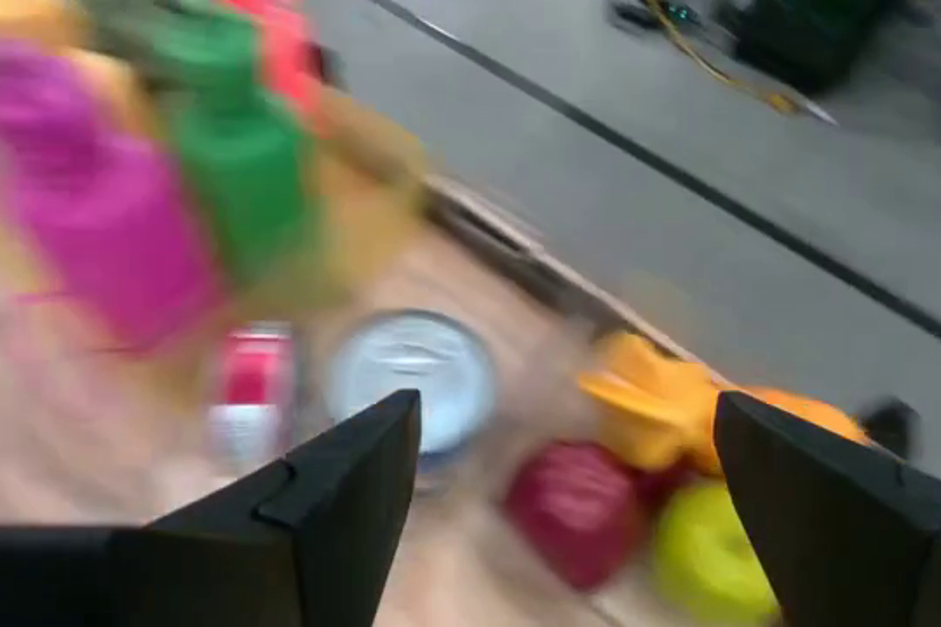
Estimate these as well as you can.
what correction lines the end effector up with the fruit at <572, 502>? horizontal and vertical
Answer in a sentence.
To center the fruit at <572, 502> on the tool axis, the gripper moves 1.5 cm right and 11.6 cm down.
Relative to the TCP, is the tin can at <413, 349> off to the right?
No
Estimate how far from the lens the tin can at <413, 349> is. Answer in a sentence.
Seen from the camera, the tin can at <413, 349> lies at a depth of 31.0 cm.
